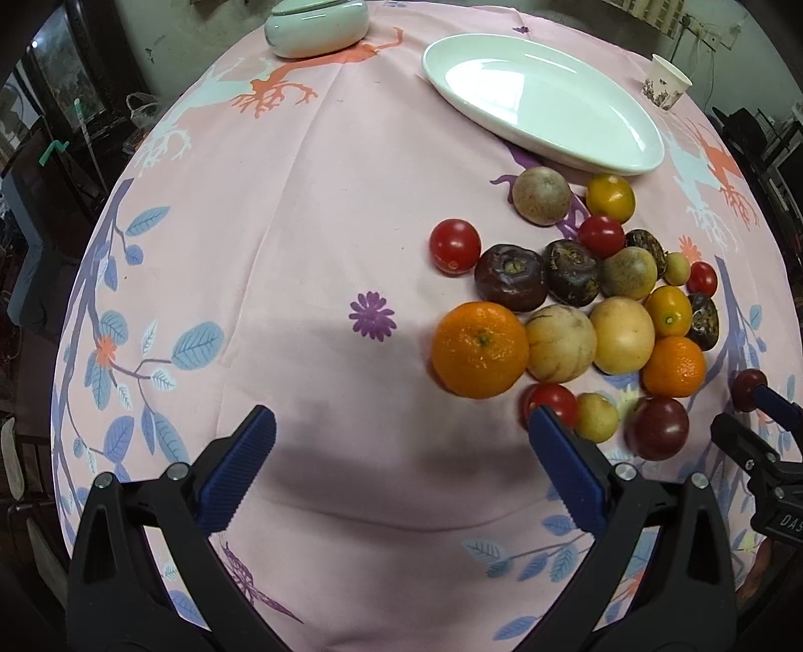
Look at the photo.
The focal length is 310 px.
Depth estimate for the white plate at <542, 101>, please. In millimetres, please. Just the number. 230
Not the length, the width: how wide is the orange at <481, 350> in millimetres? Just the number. 46
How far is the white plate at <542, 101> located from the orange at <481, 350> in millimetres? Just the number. 279
